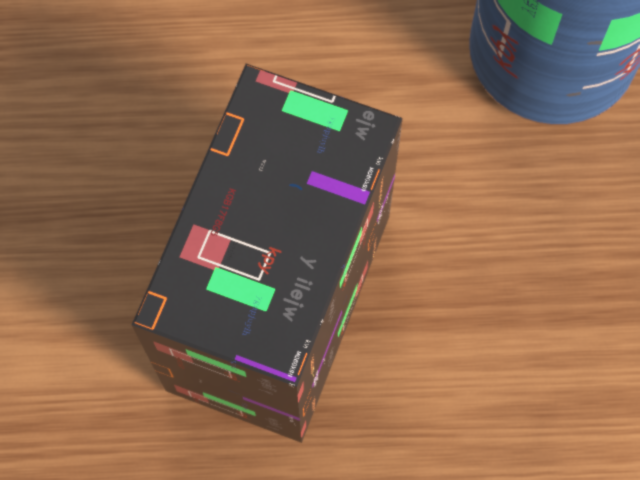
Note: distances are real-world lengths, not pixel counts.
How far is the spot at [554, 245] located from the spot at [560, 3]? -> ~89 mm.
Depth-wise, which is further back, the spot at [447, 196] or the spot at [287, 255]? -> The spot at [447, 196].
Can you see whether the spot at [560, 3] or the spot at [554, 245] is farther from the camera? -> The spot at [554, 245].
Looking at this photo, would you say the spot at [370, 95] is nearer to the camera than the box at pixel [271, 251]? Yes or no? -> No.
